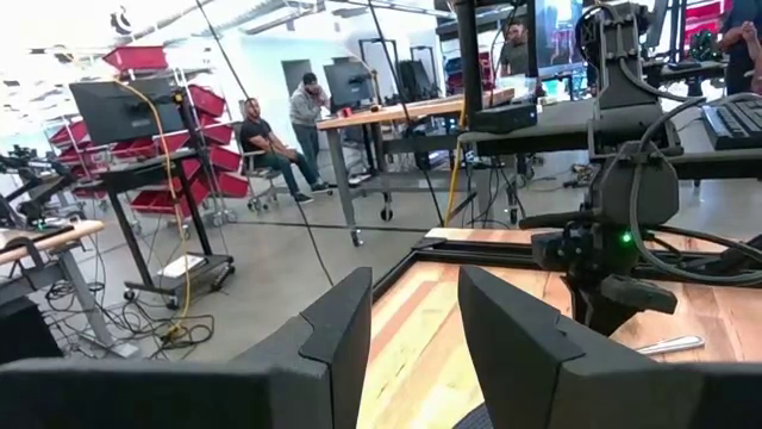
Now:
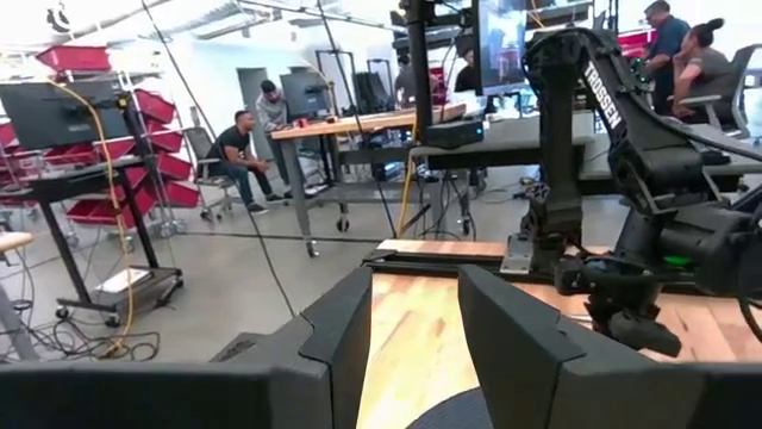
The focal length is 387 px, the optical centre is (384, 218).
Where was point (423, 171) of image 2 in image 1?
[471, 157]
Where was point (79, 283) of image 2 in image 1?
[143, 267]
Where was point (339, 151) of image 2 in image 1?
[383, 141]
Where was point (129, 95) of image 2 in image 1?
[184, 91]
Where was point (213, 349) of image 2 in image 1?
[262, 334]
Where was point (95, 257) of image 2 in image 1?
[157, 244]
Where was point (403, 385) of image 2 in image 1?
[456, 375]
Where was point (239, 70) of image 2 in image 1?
[284, 63]
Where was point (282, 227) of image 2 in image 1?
[328, 216]
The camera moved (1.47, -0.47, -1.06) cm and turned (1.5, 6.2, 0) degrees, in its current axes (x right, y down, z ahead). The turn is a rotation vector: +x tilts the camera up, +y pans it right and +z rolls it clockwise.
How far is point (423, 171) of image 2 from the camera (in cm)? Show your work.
Match in image 1: (471, 157)
Lens distortion: small
Corrected for the turn = (471, 157) rotated by (-1.5, -6.2, 0) degrees = (428, 168)
Parallax in x = 428 - 423 = 5 px, too small to triangulate
Depth ≈ 122.0 cm
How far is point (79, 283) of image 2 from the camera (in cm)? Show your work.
Match in image 1: (143, 267)
Lens distortion: small
Corrected for the turn = (143, 267) rotated by (-1.5, -6.2, 0) degrees = (79, 282)
Parallax in y = 282 - 283 = -1 px, too small to triangulate
Depth ≈ 250.9 cm
